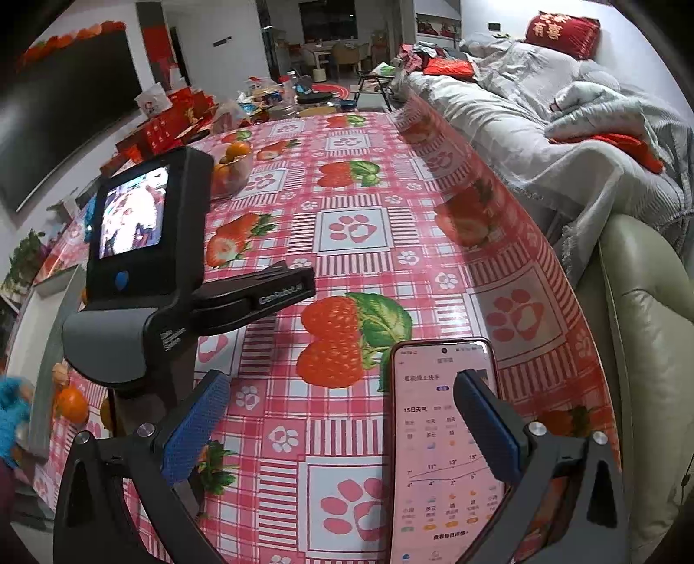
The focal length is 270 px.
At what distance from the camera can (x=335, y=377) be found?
0.18 metres

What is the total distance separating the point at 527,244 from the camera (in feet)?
0.58

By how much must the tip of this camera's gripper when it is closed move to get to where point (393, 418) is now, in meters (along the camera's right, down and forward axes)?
(0.032, 0.038, 0.020)

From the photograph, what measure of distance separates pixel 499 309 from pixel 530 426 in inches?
5.65

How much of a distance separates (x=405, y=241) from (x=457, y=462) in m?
0.20

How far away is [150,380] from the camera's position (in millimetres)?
79

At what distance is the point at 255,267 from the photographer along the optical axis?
24.8cm

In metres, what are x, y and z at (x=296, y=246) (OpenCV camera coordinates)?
(-0.043, -0.050, 0.259)

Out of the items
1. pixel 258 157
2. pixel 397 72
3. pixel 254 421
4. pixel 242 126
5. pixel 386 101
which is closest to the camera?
pixel 254 421

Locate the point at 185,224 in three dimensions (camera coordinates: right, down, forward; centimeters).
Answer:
(-7.1, -3.4, 10.6)

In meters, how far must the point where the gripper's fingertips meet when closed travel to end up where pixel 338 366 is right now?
0.06

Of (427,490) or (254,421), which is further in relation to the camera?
(254,421)

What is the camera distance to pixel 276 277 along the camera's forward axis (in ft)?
0.50

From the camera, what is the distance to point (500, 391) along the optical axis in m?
0.14

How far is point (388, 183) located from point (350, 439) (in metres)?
0.29

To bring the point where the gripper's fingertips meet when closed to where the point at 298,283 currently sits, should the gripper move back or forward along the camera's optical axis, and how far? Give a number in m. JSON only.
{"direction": "forward", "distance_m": 0.035}

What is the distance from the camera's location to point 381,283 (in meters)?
0.22

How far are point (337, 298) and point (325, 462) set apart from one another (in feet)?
0.41

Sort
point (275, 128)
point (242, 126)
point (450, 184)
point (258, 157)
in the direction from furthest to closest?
1. point (242, 126)
2. point (275, 128)
3. point (258, 157)
4. point (450, 184)

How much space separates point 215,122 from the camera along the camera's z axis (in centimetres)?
68.0

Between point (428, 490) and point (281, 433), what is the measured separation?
10.0 cm

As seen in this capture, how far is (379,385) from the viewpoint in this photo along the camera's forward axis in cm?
17.2

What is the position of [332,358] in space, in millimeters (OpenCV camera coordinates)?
(-5, 44, 186)

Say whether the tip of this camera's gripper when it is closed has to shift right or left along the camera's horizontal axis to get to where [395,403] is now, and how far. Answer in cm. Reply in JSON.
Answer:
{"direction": "right", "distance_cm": 3.4}

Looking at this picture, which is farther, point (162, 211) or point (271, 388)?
point (271, 388)

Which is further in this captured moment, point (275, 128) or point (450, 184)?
point (275, 128)

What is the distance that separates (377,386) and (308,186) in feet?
0.86
